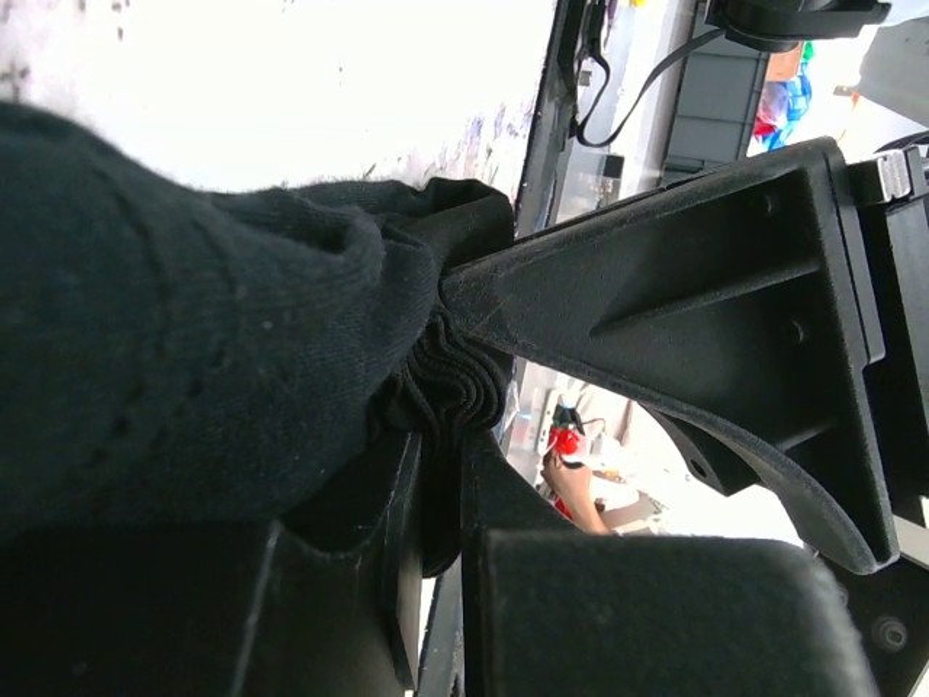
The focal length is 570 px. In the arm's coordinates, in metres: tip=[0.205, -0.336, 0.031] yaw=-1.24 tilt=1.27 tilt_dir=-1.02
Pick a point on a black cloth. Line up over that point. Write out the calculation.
Black cloth: at (201, 341)
Going straight down, the gripper lands at: (444, 427)
Offset right in the picture ≈ -0.061 m
Offset up in the picture ≈ 0.069 m
Picture right, in the arm's axes = (cos(yaw), sin(yaw)) = (cos(-1.24), sin(-1.24)) = (0.325, -0.946)
Picture up, in the arm's axes = (-sin(yaw), cos(yaw)) = (0.946, 0.325)
Move = offset right × picture right + offset up × picture up = -0.061 × (0.325, -0.946) + 0.069 × (0.946, 0.325) = (0.045, 0.080) m
Target = tip + move = (0.205, -0.336) + (0.045, 0.080) = (0.250, -0.256) m
Length of the move = √(0.045² + 0.080²) = 0.092 m
Lined up before moving (within 0.02 m)? 0.092 ≥ 0.02, so no
